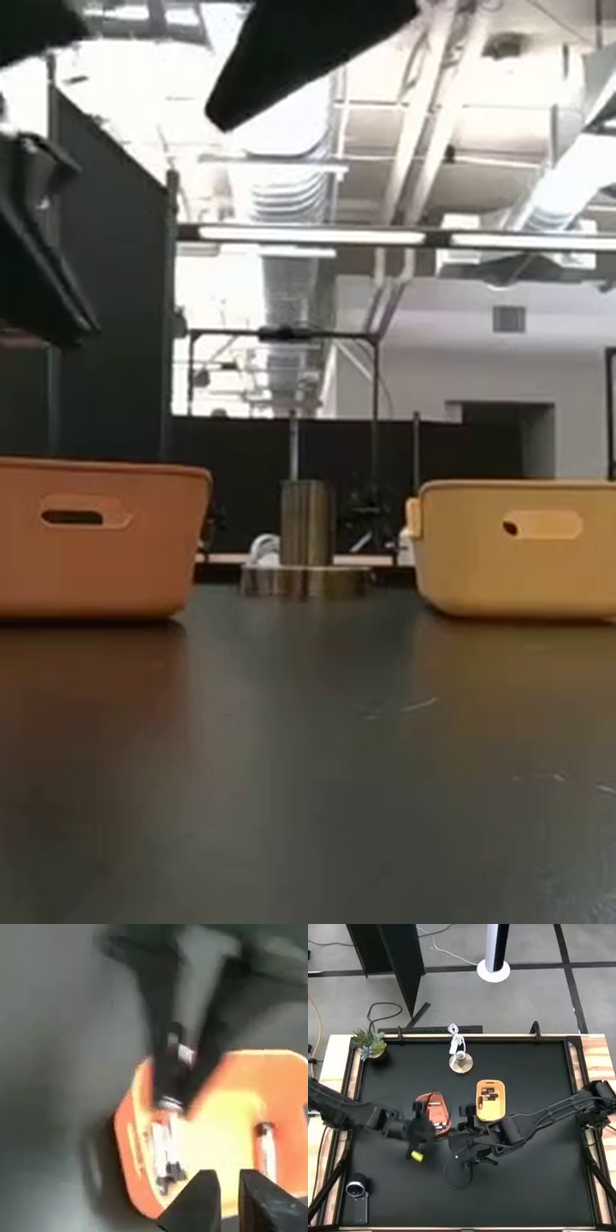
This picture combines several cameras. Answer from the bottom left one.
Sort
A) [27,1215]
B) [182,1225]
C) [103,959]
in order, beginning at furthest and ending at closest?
[103,959] → [27,1215] → [182,1225]

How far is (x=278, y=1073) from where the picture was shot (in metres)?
0.340

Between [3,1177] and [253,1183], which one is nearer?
[253,1183]

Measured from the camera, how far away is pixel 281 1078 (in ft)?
1.126

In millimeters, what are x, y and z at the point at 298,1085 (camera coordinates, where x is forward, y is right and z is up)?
(343, 116, -6)

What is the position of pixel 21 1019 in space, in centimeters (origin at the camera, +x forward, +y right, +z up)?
(31.0, -9.0, 4.0)

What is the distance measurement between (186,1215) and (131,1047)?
26.5cm

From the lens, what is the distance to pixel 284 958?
0.499 feet

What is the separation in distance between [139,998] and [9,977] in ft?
0.325

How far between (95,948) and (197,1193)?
0.312m

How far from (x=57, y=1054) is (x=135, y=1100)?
7.5 cm

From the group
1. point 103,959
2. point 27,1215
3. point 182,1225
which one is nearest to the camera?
point 182,1225

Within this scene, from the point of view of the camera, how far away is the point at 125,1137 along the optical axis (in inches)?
10.81

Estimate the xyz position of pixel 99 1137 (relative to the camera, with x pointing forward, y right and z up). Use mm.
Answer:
(293, -36, -40)

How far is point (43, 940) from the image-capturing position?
348 millimetres

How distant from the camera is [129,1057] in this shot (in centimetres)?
33.1

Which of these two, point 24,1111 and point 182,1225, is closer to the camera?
point 182,1225

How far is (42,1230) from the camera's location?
0.249 m

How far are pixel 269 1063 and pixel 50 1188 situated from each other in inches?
7.22

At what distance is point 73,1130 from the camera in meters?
0.286

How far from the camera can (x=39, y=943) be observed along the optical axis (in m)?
0.346

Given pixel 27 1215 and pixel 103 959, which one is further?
pixel 103 959
